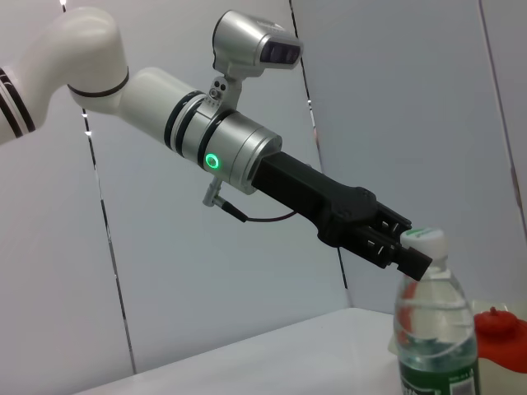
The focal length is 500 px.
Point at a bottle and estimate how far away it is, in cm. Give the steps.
Position in the image: (436, 341)
Opposite edges: (394, 315), (470, 310)
Size in the image = √((470 - 394)² + (315 - 310)²) = 76 px
True size ≈ 5.7 cm
Distance from the camera = focal length · true size / size in the image = 500 · 5.7 / 76 = 37.5 cm
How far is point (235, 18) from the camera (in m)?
0.395
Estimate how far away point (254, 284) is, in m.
0.908
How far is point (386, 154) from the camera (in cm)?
79.9
